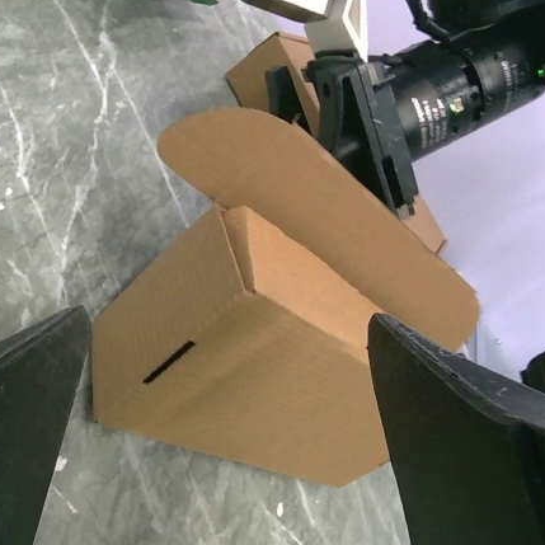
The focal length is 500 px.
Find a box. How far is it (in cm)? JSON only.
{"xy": [230, 356], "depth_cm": 20.0}
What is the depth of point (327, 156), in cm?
21.6
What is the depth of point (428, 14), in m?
0.274
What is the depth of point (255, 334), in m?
0.195
